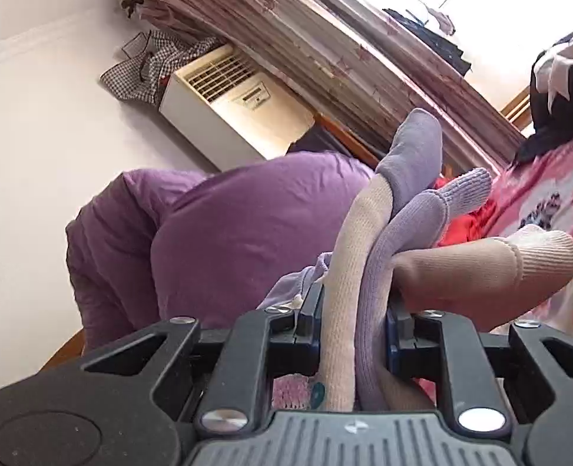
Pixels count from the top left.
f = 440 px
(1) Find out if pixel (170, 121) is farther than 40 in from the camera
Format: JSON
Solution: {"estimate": true}
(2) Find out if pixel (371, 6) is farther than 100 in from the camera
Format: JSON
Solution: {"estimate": false}
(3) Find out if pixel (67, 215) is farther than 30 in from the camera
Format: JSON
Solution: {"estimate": true}
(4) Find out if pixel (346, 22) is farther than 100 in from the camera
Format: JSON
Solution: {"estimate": false}
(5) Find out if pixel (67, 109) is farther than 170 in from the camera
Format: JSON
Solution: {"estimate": false}
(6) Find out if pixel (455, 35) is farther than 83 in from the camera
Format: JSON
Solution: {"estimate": true}
